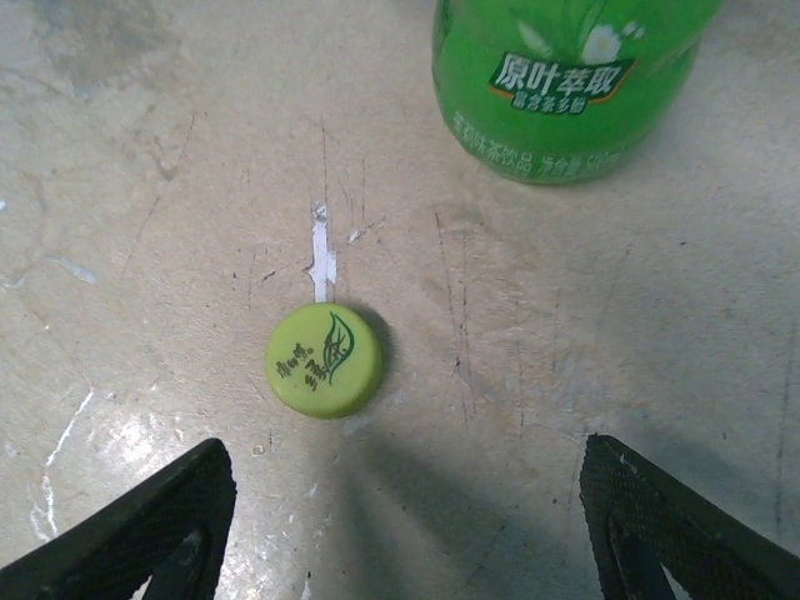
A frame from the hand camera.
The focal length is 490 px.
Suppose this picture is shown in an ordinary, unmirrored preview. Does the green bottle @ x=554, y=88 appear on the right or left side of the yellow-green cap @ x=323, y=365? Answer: right
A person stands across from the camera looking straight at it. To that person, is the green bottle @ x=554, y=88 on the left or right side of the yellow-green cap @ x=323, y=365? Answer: left
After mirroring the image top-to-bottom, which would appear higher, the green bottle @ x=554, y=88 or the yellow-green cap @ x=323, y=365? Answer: the yellow-green cap
